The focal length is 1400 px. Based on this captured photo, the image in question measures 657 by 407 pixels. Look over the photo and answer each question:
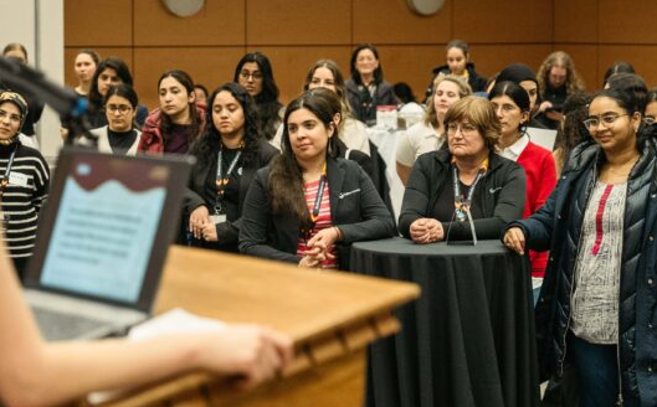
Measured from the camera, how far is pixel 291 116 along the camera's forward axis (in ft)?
19.1

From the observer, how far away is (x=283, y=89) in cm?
1511

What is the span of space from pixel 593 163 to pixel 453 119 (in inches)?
25.8

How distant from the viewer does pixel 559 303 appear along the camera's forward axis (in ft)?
16.0

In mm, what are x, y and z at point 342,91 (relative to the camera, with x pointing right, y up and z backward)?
(85, 699, -8717)

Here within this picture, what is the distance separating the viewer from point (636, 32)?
15.7 m

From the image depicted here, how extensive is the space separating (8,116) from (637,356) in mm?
3176

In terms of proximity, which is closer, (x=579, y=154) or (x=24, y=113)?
(x=579, y=154)

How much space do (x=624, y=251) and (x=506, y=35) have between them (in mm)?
11970

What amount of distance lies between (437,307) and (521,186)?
0.93 metres

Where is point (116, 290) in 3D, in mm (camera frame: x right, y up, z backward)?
(-316, -130, -2095)

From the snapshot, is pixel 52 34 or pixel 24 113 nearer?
pixel 24 113

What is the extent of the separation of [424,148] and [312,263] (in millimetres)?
2506

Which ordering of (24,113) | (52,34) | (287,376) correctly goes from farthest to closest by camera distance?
1. (52,34)
2. (24,113)
3. (287,376)

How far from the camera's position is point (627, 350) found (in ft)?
15.5

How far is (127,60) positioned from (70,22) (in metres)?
0.71

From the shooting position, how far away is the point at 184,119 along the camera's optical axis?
7826mm

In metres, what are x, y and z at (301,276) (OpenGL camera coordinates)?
(-0.05, -0.12, -2.33)

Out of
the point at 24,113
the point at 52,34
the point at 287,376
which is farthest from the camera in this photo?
the point at 52,34

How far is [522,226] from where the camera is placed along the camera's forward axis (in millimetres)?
4741

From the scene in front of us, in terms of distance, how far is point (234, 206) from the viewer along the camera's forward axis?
6.44m

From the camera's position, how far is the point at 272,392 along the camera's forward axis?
6.97 feet

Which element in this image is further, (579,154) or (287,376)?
(579,154)
